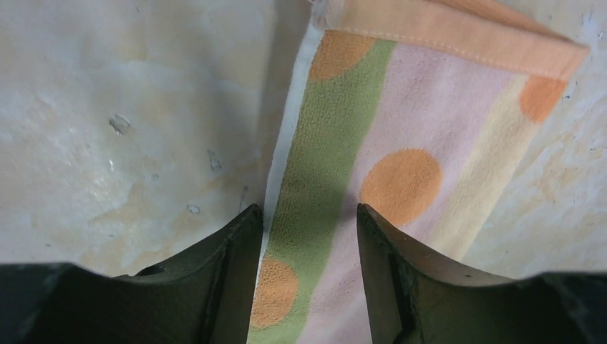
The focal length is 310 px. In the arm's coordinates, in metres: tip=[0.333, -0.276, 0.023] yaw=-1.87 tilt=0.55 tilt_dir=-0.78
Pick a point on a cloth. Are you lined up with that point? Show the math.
Cloth: at (429, 82)
Going straight down, the gripper lands at: (306, 208)
Error right in the image ≈ 0.059 m
Error up in the image ≈ 0.059 m
Image right, in the arm's axes = (cos(yaw), sin(yaw)) = (cos(-1.87), sin(-1.87)) = (-0.295, -0.956)
Image up, in the arm's axes = (-sin(yaw), cos(yaw)) = (0.956, -0.295)
Move = error right × image right + error up × image up = 0.059 × (-0.295, -0.956) + 0.059 × (0.956, -0.295) = (0.039, -0.074) m
Target = tip + move = (0.333, -0.276) + (0.039, -0.074) = (0.372, -0.350) m
Distance to move = √(0.039² + (-0.074)²) = 0.084 m
Lined up (within 0.02 m)? 0.084 ≥ 0.02, so no
